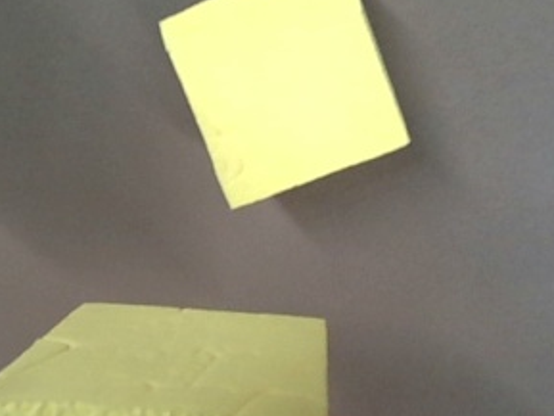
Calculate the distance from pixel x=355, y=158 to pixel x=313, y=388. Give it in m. 0.114m
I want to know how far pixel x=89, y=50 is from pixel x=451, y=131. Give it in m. 0.143m
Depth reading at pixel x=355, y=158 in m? 0.231m
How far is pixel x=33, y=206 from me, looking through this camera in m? 0.312m
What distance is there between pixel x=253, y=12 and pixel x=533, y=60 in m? 0.109m
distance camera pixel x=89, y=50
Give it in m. 0.294m
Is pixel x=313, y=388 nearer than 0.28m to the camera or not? yes
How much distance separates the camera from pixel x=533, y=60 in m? 0.275m
